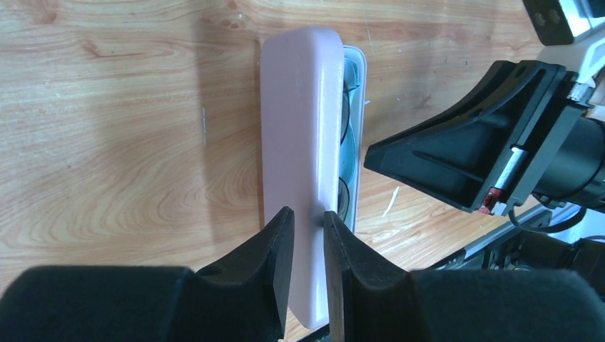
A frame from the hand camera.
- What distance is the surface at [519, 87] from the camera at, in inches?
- 7.1 inches from the camera.
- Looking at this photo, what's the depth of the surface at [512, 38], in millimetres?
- Maybe 343 millimetres.
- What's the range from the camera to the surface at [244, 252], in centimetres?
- Its depth is about 8.8 centimetres.
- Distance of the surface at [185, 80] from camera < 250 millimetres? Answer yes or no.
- yes
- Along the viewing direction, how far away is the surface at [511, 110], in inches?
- Maybe 7.5 inches.
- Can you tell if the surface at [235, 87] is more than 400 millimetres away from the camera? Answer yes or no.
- no
